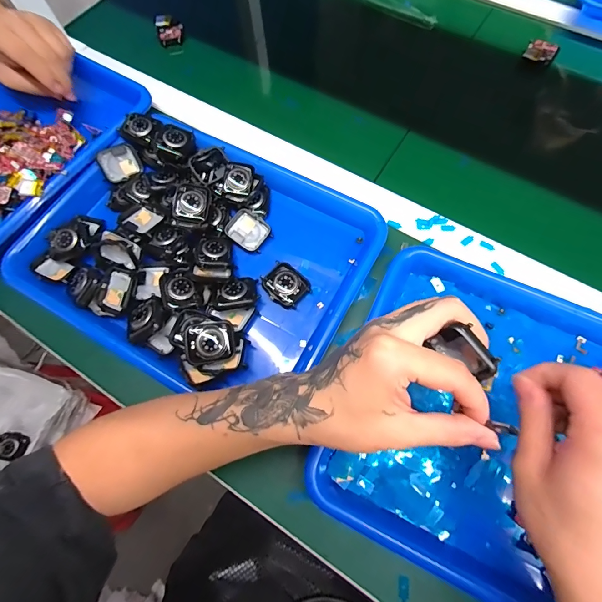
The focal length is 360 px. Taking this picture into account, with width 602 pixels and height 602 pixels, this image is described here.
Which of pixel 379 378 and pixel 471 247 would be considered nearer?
pixel 379 378

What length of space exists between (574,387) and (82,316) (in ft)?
1.35

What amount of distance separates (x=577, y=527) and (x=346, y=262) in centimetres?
26.3

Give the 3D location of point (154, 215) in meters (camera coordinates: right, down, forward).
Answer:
(-0.157, -0.094, 0.387)

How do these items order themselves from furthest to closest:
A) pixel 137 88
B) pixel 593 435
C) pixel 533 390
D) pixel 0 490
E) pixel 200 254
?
pixel 137 88
pixel 200 254
pixel 0 490
pixel 533 390
pixel 593 435

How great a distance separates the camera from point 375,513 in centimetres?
30.5

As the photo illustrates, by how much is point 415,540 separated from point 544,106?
1.06m

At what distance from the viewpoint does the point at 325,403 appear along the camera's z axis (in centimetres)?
22.0

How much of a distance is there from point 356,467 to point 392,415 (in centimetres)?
12.7

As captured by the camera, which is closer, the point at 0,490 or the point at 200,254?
the point at 0,490

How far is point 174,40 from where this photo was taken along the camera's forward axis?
505 millimetres

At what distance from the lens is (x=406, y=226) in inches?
15.32

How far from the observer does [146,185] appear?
0.39 m

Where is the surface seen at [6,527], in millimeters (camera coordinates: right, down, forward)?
(-191, 146, 253)

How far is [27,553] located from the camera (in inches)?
9.88

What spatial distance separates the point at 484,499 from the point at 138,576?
89.5 centimetres

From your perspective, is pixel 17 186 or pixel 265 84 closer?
pixel 17 186

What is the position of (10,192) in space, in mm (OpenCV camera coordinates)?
(-316, -120, 395)

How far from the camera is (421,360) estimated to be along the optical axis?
19.6 centimetres

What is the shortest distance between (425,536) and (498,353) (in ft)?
0.55

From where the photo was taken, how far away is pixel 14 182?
1.286ft

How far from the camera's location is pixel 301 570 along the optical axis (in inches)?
15.07

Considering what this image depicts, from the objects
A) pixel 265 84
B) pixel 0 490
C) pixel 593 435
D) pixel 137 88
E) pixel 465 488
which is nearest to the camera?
pixel 593 435
